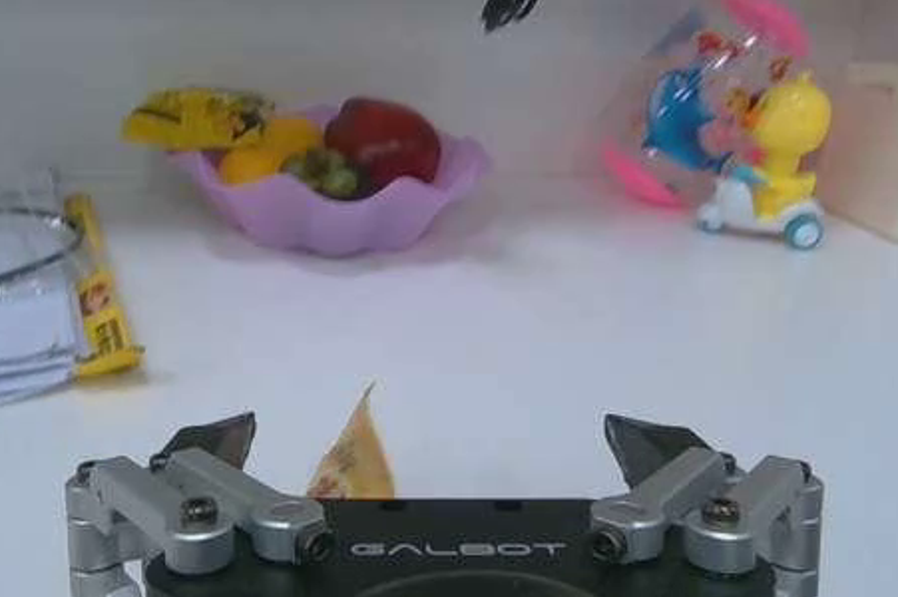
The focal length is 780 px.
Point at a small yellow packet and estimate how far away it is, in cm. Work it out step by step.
Location: (192, 118)
Opposite edges: (126, 118), (267, 118)
Size in the image = 267 − 126 = 141 px
Physical size ≈ 9.1 cm
Depth = focal length × physical size / size in the image = 780 × 9.1 / 141 = 50.3 cm
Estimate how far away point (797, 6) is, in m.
0.713
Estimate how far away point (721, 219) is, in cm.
58.6
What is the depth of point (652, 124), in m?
0.608
